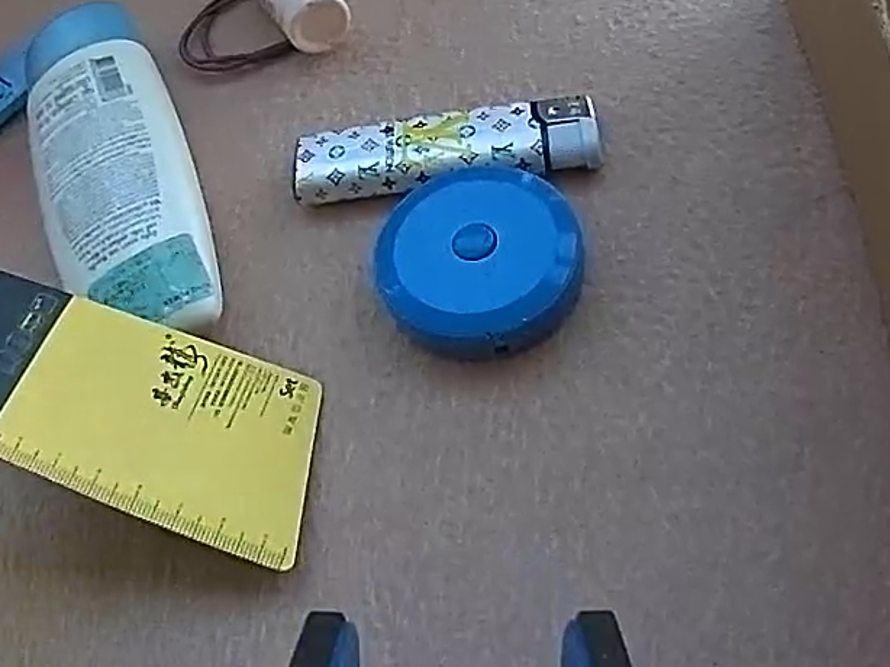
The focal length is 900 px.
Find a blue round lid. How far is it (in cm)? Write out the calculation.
Location: (480, 258)
Edge pixels: (381, 299), (579, 228)
Span in the image = sqrt((579 - 381)^2 + (299 - 228)^2) = 210 px
Real span: about 4.8 cm
Distance from the camera = focal length * real span / span in the image = 900 * 4.8 / 210 = 20.6 cm
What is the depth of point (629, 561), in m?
0.180
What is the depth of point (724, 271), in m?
0.203
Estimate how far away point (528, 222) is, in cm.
20.4
